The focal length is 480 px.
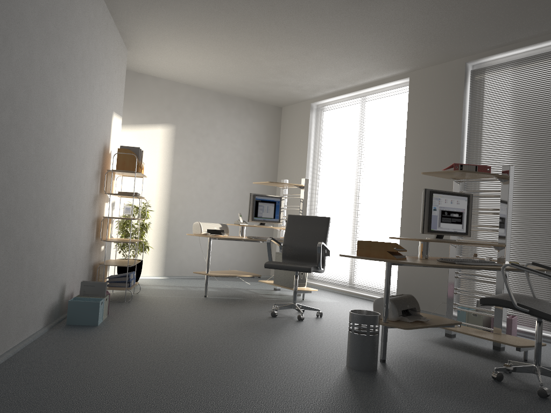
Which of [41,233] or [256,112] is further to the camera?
[256,112]

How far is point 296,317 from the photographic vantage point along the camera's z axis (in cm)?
485

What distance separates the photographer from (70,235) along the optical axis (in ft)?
13.6

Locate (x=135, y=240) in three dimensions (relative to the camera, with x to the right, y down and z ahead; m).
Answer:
(-1.57, 0.38, 5.37)

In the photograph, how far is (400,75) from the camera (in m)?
6.25

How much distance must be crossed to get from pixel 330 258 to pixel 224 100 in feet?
10.1

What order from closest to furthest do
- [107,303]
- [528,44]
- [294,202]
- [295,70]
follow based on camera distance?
[107,303] < [528,44] < [295,70] < [294,202]

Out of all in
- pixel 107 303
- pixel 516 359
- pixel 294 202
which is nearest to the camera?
pixel 516 359

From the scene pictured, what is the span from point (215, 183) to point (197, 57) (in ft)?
7.19

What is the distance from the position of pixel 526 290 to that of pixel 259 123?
492 centimetres

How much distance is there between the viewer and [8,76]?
105 inches

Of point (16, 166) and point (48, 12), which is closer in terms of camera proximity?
point (16, 166)

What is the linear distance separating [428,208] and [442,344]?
1.18m

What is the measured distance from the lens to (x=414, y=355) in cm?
364

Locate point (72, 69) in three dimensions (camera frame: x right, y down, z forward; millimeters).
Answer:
(-1627, -1097, 3823)

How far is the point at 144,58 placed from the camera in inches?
248

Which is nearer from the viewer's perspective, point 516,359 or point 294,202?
point 516,359

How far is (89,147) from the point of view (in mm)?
4518

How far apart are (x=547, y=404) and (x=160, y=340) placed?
2.56 m

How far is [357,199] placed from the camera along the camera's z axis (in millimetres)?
6946

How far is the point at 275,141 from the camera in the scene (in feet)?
27.3

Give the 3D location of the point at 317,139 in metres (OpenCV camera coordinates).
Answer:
(0.69, -1.09, 7.76)

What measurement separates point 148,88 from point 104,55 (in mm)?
2207
